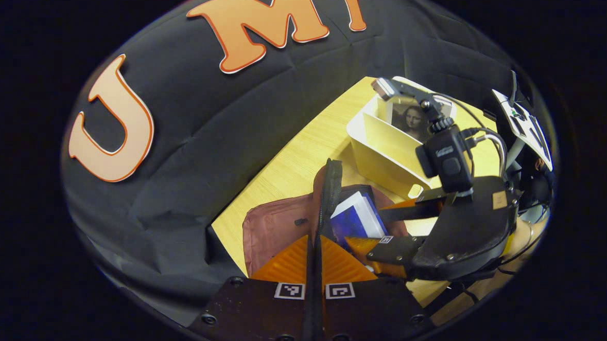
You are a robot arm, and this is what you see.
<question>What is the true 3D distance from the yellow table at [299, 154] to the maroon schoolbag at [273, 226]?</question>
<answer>I'd say 33.3 cm.</answer>
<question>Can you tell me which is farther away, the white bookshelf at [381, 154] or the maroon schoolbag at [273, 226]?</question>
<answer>The maroon schoolbag, by depth.</answer>
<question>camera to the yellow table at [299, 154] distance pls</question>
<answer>Roughly 61.6 cm.</answer>
